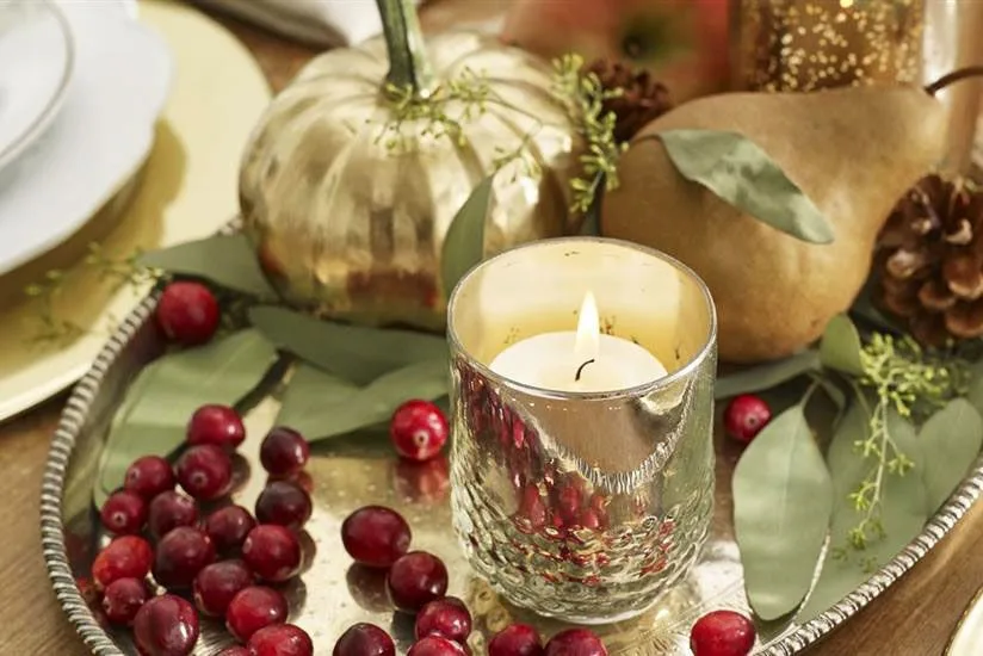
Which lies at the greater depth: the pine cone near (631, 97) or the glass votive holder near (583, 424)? the pine cone
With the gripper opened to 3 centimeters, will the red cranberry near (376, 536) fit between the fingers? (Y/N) Y
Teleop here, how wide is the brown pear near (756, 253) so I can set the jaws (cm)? 6.9 centimeters
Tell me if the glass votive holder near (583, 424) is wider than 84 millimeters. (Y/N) N
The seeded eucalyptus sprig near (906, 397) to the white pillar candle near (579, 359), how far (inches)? 3.9 inches
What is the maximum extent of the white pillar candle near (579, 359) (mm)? 43 millimeters
